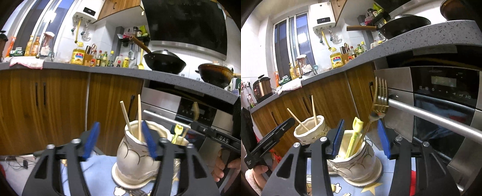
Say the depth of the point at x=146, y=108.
45 centimeters

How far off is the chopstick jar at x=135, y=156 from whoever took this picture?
12 centimeters

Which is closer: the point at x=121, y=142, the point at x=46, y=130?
The point at x=121, y=142

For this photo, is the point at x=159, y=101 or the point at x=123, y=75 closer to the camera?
The point at x=159, y=101

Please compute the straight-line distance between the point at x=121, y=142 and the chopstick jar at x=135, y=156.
4 centimeters

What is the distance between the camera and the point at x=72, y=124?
70 centimeters

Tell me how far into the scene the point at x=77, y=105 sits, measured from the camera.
72 centimeters

